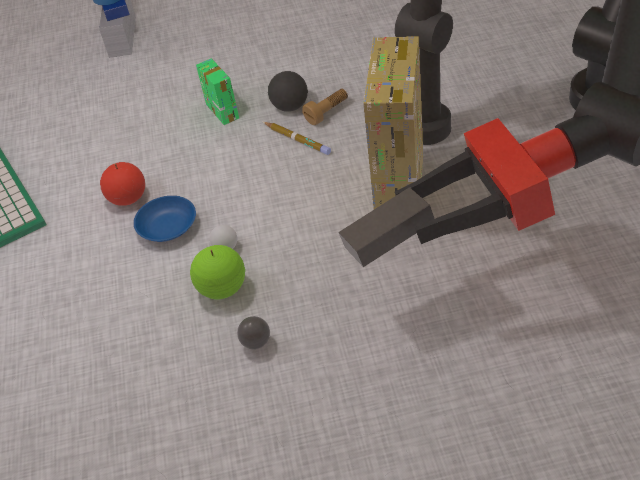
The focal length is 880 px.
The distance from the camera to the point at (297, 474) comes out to 1.02 metres.
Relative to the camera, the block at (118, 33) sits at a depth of 1.62 metres.
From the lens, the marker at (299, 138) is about 1.41 metres away.
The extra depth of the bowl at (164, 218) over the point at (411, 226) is 0.25 metres.
